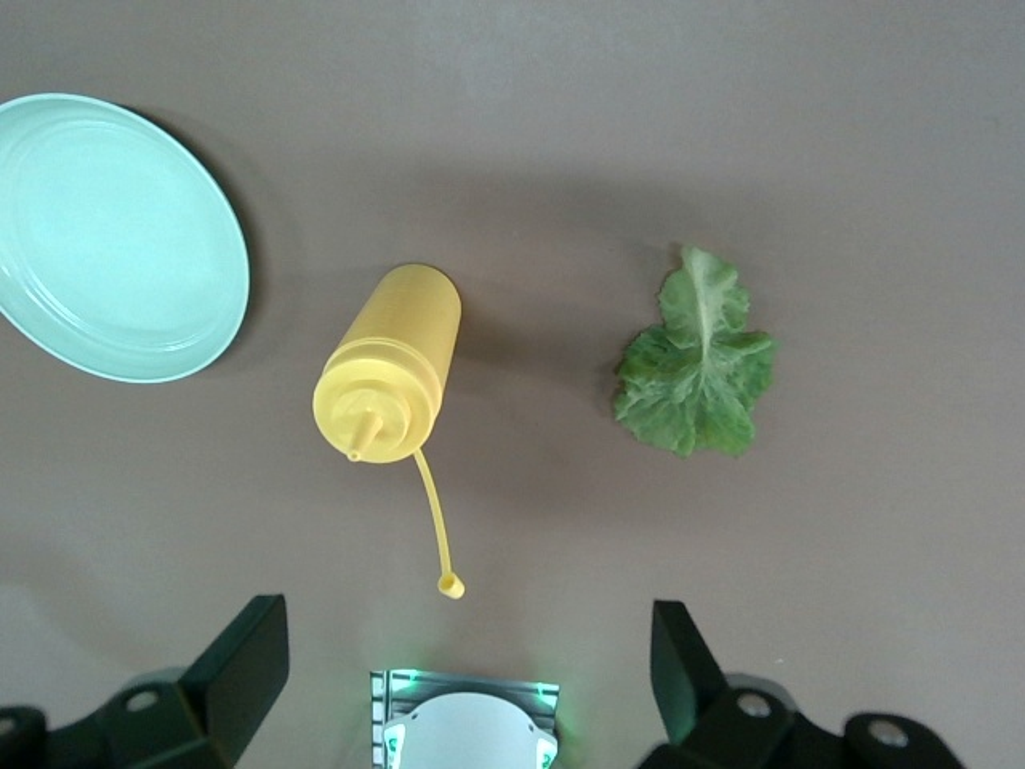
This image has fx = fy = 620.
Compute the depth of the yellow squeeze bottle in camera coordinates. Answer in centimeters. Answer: roughly 29.8 cm
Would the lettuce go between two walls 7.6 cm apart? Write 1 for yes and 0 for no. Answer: 0
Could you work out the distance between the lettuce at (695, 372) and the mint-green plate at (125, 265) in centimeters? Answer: roughly 42.3 cm
